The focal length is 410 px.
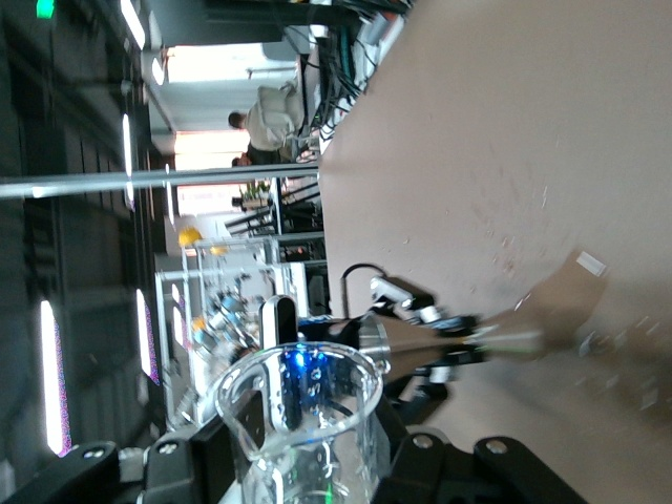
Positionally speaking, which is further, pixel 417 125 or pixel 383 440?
pixel 417 125

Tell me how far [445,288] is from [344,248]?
0.61 metres

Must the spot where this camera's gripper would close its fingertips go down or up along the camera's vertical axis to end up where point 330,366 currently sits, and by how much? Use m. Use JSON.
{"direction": "up", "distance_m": 0.018}

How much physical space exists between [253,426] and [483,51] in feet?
1.48

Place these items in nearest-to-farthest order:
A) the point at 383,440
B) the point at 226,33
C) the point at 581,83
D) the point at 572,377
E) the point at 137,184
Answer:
the point at 383,440, the point at 581,83, the point at 572,377, the point at 226,33, the point at 137,184

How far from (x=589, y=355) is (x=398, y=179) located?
45.5 cm

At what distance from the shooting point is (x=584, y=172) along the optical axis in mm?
325

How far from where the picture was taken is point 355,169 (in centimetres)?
100.1

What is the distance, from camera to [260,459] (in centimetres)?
11.5

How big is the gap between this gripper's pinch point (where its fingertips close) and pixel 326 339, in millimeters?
152

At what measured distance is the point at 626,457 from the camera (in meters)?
0.31

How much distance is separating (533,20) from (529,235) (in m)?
0.20

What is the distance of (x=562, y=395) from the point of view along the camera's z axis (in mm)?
373

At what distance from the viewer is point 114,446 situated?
0.11m

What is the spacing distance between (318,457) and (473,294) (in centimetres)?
43.6

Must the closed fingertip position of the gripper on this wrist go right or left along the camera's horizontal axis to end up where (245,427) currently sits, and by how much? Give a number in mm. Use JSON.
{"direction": "left", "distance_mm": 21}

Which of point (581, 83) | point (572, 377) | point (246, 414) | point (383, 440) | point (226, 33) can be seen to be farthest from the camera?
point (226, 33)

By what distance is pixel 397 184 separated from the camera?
73.1 centimetres

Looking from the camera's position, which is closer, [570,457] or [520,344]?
[520,344]

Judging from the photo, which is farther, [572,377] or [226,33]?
[226,33]

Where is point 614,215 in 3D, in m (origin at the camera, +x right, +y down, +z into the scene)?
(0.207, -0.029, 0.302)

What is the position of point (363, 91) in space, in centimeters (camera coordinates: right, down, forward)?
(5.5, -35.1, 87.9)

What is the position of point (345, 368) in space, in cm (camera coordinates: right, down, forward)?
(0.3, 4.1, 14.6)

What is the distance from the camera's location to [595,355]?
331 millimetres

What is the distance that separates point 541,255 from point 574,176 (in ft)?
0.27

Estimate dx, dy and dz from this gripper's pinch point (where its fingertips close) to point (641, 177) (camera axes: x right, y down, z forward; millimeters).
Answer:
(221, -112, 115)

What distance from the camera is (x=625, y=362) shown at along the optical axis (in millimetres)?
304
